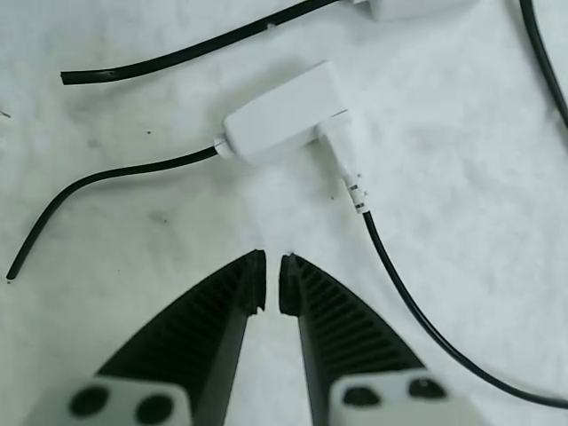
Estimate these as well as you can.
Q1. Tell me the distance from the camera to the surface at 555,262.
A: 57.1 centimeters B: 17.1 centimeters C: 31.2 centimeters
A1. B

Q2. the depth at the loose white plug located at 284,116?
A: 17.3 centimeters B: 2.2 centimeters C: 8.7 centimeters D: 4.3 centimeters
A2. A

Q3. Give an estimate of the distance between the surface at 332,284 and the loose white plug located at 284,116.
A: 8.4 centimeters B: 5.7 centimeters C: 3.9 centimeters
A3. A

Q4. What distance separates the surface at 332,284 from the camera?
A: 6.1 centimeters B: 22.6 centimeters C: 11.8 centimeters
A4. C

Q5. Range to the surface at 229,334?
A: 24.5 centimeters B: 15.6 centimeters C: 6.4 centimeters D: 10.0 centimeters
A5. D

